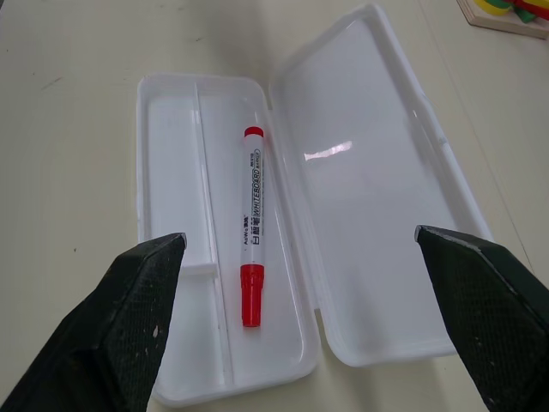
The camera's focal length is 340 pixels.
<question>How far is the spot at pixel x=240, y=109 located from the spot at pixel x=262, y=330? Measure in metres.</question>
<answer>0.153 metres</answer>
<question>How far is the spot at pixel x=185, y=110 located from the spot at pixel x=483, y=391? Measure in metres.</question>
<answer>0.222 metres</answer>
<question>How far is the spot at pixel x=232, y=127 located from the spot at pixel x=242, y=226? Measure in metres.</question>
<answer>0.077 metres</answer>
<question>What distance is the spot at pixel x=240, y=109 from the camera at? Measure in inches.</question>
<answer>9.8 inches</answer>
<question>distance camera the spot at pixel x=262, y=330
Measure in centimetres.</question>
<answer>18.5 centimetres</answer>
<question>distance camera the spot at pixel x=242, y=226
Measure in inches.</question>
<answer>8.0 inches</answer>
